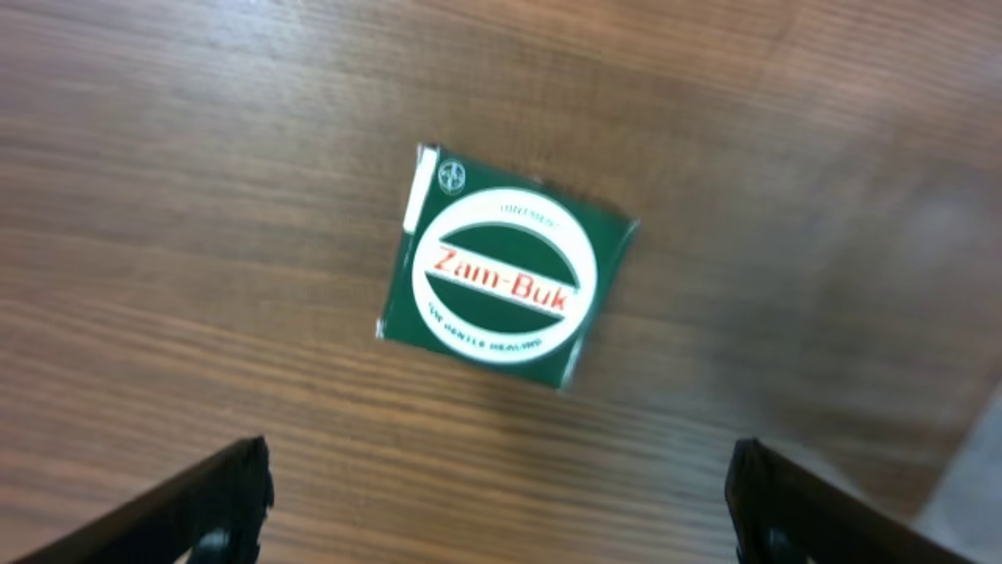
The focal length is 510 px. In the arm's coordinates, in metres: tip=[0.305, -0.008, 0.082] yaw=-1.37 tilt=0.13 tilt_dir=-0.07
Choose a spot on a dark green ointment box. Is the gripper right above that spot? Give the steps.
Dark green ointment box: at (512, 249)
Going straight down, the gripper lands at: (492, 318)
Gap right in the picture ≈ 0.006 m
Gap up in the picture ≈ 0.023 m
Picture right, in the arm's axes = (cos(yaw), sin(yaw)) = (cos(-1.37), sin(-1.37)) = (0.199, -0.980)
Picture up, in the arm's axes = (-sin(yaw), cos(yaw)) = (0.980, 0.199)
Move = gap right · picture right + gap up · picture up = 0.006 · (0.199, -0.980) + 0.023 · (0.980, 0.199) = (0.024, -0.001) m
New position = tip + move = (0.305, -0.008) + (0.024, -0.001) = (0.329, -0.009) m
Length of the move = √(0.024² + (-0.001)²) = 0.024 m
Lined up (within 0.02 m)? 0.024 ≥ 0.02, so no
